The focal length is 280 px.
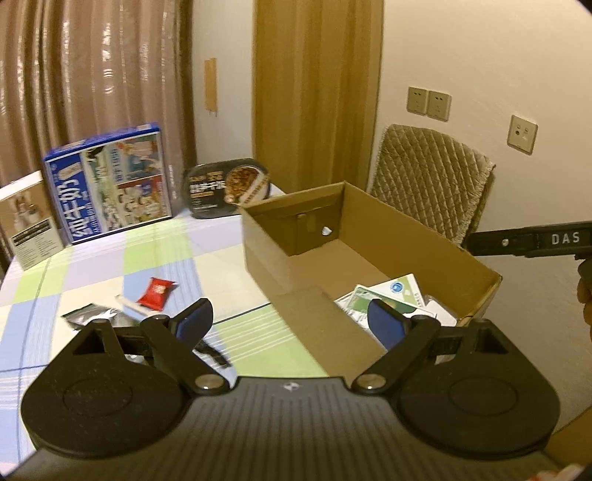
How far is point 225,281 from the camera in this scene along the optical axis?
1.502ft

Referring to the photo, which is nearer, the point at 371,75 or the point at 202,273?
the point at 202,273

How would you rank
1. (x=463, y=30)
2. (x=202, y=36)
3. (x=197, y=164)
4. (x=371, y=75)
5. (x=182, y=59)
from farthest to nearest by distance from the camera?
(x=197, y=164) > (x=182, y=59) > (x=202, y=36) > (x=371, y=75) > (x=463, y=30)

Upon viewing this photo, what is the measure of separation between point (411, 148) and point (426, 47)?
35.7 centimetres

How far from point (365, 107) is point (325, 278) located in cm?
72.0

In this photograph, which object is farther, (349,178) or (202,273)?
(349,178)

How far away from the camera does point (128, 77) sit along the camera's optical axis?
1.042 meters

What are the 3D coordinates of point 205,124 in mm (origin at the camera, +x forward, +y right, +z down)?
(1147, -389, -506)

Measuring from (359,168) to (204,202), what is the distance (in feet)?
2.150

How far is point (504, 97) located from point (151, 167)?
0.915 m

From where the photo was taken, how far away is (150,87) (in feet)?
3.693

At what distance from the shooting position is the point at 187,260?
499 mm

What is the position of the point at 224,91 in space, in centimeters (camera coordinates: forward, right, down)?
(85.5, -23.0, -50.3)

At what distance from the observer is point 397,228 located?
42.3 centimetres

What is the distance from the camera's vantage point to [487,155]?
627 mm

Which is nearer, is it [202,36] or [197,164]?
[202,36]

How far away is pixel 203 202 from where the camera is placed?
24.00 inches

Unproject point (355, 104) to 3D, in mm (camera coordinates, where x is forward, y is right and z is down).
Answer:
(873, 226, -458)

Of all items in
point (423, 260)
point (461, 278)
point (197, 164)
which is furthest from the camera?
point (197, 164)

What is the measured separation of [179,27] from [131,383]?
1560mm

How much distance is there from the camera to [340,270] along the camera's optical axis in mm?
490

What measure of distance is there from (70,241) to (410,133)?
1013mm

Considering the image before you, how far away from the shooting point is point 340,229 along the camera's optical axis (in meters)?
0.559
